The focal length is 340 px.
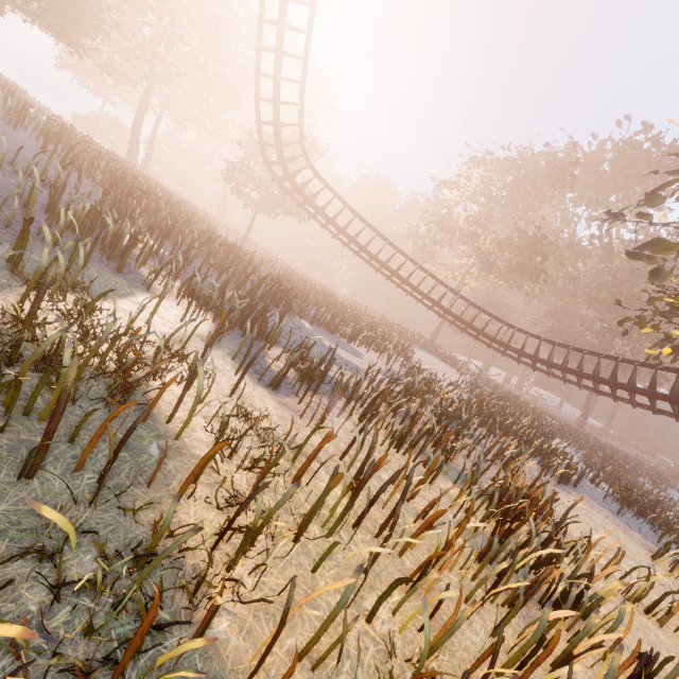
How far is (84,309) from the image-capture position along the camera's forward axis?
213 inches

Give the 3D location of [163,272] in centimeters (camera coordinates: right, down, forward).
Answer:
(-498, -191, 963)

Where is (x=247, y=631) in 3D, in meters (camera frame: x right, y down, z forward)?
(-0.79, 2.53, 2.94)

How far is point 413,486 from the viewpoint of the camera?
22.9 ft

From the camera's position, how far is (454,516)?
665 centimetres

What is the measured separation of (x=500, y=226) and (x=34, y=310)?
238 feet

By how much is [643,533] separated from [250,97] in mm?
46672

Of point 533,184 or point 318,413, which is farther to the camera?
point 533,184

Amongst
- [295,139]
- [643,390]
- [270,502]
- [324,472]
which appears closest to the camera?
[270,502]

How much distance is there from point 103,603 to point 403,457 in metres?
6.42

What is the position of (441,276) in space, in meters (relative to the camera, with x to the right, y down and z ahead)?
(13.82, -8.52, 45.81)

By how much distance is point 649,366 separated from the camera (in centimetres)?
1605

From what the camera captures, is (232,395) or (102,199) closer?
(232,395)

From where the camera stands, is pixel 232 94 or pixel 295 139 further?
pixel 232 94

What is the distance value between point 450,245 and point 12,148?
122 ft

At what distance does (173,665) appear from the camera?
2398 millimetres

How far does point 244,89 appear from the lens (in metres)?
31.1

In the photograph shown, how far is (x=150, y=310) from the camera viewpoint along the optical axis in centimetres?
710

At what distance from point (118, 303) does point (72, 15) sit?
25.0 metres

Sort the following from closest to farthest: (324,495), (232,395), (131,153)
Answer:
(324,495), (232,395), (131,153)

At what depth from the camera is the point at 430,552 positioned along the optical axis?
5.34 metres

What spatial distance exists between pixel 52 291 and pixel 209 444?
3.45 m

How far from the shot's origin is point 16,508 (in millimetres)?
2764
